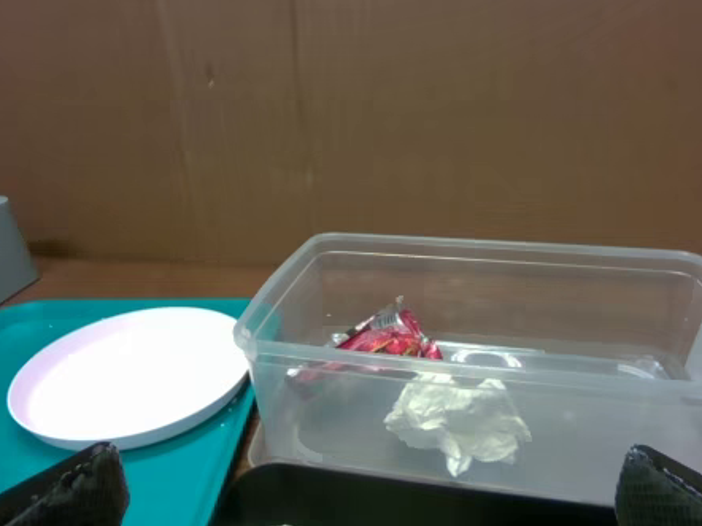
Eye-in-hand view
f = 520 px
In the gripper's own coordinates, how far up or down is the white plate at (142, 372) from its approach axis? 17.8 centimeters down.
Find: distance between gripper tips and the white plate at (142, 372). 39.1 centimeters.
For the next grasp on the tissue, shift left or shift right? Right.
